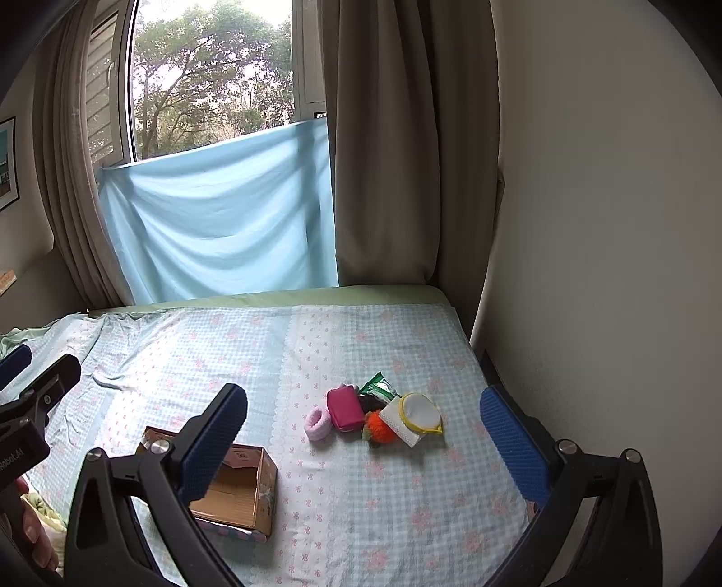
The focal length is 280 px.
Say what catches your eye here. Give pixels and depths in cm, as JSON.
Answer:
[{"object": "orange pom-pom", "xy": [381, 429], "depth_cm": 52.7}, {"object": "bed", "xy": [406, 506], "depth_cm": 43.1}, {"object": "green packet", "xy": [381, 389], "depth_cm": 62.8}, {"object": "pink scrunchie", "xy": [318, 422], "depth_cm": 55.5}, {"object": "magenta pouch", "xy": [345, 409], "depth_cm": 58.4}]

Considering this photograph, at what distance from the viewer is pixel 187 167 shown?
90.5 cm

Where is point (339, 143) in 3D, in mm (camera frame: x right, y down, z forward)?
(-69, -508, 743)

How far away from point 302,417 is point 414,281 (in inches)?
25.80

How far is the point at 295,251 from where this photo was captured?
46.92 inches

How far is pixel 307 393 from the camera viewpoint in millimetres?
671

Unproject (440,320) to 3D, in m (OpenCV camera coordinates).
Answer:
(0.251, 0.036, 0.860)

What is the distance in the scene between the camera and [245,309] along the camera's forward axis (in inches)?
37.42

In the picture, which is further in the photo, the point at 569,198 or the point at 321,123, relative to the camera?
the point at 321,123

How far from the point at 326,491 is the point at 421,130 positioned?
0.971 m

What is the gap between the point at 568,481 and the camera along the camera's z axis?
0.049m

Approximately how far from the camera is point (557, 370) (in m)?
0.559

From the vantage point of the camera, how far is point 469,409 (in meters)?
0.598

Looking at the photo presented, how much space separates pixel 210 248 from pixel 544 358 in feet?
4.493

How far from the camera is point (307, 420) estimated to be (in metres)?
0.564

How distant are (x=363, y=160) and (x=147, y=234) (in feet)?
3.652

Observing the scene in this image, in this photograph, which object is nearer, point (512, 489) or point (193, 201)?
point (512, 489)

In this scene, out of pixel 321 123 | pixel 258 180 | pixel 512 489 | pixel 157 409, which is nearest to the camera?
pixel 512 489
